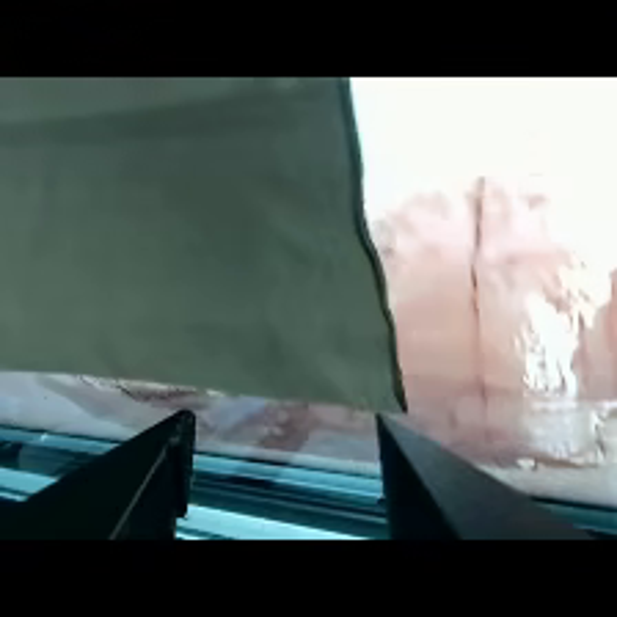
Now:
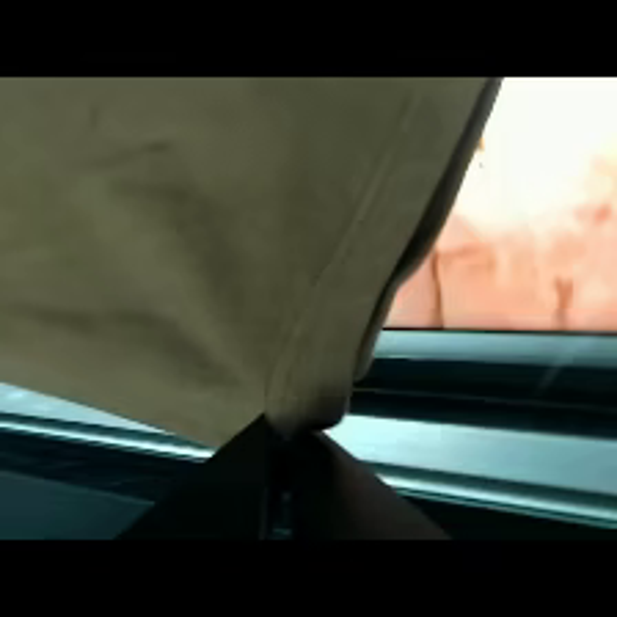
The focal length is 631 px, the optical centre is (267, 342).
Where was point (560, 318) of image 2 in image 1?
hidden
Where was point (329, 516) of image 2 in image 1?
on the gripper
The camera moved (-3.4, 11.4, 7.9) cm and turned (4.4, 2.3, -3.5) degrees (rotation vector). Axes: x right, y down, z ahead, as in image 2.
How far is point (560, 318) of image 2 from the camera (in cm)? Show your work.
Match in image 1: hidden, so can't triangulate
Depth by eye ≈ 24.4 cm
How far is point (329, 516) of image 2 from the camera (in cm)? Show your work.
Match in image 1: it moves with the camera, so can't triangulate
Depth by eye ≈ 10.8 cm
